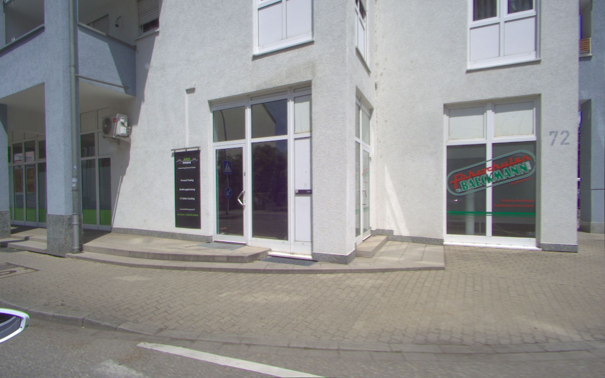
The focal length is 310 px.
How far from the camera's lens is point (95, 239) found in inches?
311

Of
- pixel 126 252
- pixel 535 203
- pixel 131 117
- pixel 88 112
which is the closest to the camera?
pixel 126 252

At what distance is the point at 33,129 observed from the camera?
32.3ft

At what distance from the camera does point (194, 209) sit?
742cm

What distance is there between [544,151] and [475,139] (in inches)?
54.4

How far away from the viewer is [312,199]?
6.06 metres

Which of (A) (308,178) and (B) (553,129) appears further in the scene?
(B) (553,129)

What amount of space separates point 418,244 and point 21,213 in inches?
554

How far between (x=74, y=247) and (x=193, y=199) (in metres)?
2.81

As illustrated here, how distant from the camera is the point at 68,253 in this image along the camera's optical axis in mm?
6954

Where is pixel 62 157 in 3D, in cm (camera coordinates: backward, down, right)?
(-703, -82, -547)

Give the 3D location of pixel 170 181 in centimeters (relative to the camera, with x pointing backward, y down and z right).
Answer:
(-786, -33, -336)

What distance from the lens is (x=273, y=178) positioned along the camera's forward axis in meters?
14.3

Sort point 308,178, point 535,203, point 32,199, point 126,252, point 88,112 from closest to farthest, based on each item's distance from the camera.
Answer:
point 308,178 < point 126,252 < point 535,203 < point 88,112 < point 32,199

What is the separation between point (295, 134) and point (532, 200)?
18.2ft

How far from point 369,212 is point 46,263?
23.6ft

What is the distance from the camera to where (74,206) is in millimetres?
7063

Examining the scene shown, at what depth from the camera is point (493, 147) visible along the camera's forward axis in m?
7.25

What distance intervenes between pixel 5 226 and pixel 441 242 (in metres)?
12.2

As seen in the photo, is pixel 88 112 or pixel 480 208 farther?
pixel 88 112

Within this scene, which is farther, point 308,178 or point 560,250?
point 560,250

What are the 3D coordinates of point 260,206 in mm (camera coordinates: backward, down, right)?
(-10804, 382, -1467)

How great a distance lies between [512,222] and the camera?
23.5ft
